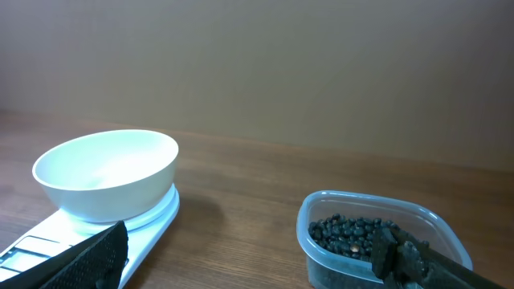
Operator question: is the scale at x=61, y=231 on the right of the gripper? no
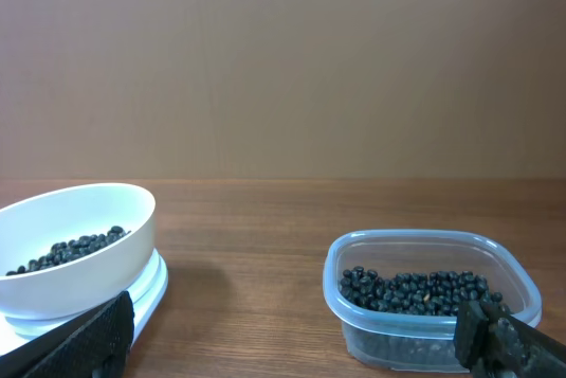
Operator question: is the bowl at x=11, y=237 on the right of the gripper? no
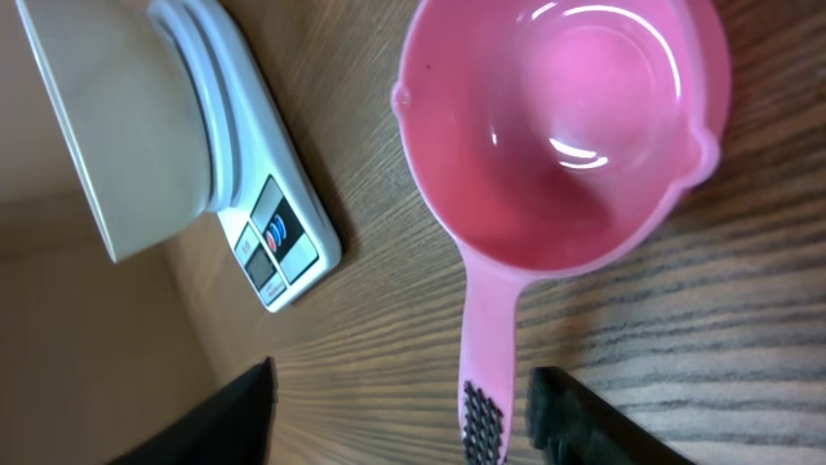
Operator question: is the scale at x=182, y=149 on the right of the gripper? no
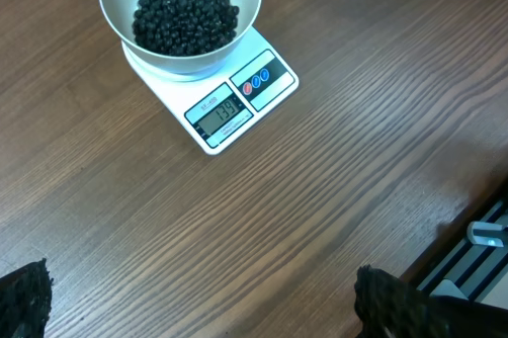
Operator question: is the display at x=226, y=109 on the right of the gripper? yes
